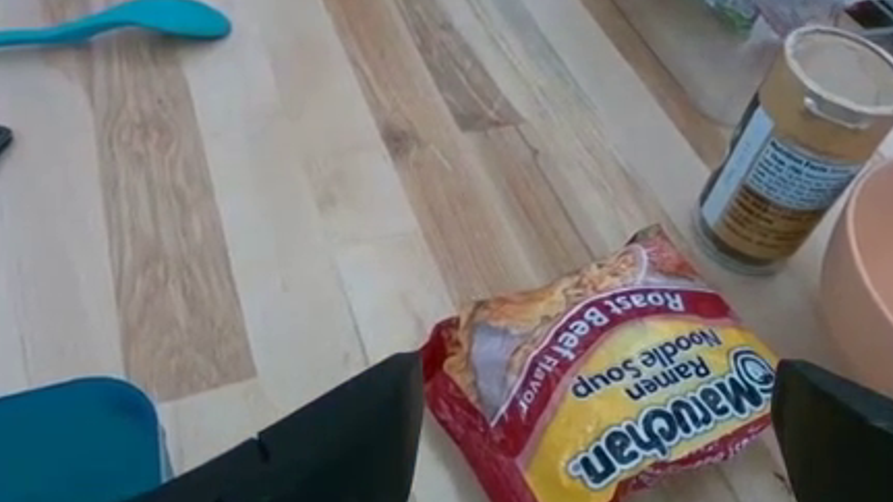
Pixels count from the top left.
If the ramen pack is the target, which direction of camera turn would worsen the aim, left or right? Left
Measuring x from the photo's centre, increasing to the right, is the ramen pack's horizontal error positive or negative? Positive
